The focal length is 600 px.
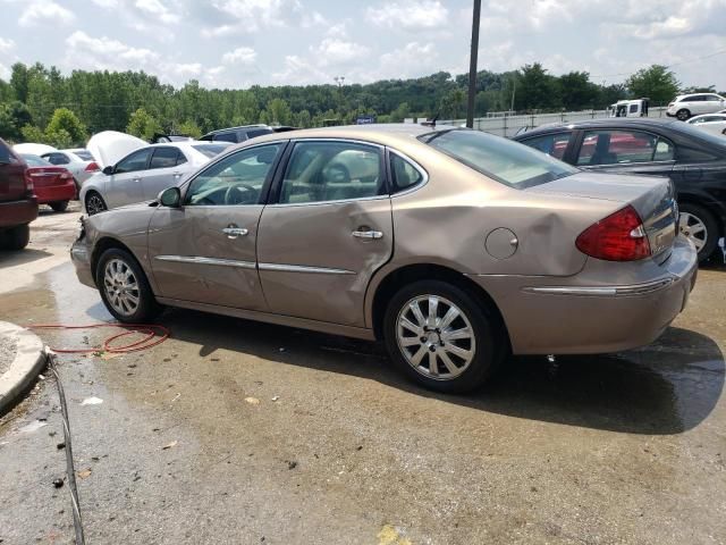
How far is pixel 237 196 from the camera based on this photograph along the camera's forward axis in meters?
4.45

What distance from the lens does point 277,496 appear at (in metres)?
2.77

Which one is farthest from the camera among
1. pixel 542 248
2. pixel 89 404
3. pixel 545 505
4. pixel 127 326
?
pixel 127 326

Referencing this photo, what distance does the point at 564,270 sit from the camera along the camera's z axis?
3.13 meters

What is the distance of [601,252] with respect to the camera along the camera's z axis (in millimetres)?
3084

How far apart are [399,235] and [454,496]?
1519mm

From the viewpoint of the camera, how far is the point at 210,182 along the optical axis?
467 centimetres

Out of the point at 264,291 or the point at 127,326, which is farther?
the point at 127,326

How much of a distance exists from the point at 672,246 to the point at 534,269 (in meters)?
1.02

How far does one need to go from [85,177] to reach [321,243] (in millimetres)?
15156

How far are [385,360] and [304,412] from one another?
0.94m

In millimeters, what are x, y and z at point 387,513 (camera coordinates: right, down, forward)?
(106, 1045, 2611)

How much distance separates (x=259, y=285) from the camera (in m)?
4.30

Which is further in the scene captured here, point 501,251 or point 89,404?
point 89,404

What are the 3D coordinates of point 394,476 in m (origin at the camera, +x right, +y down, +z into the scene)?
(0.15, 0.97, 2.88)

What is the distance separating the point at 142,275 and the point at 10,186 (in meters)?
4.65

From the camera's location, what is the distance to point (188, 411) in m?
3.70

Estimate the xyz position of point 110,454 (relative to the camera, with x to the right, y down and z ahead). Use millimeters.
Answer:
(-1351, 975, 3225)

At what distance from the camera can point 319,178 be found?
13.3 feet

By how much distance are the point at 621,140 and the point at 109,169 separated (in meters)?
8.65

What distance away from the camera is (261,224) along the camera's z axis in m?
4.21

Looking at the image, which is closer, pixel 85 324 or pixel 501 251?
pixel 501 251

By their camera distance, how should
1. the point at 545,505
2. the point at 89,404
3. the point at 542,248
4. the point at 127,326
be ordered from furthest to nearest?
the point at 127,326, the point at 89,404, the point at 542,248, the point at 545,505
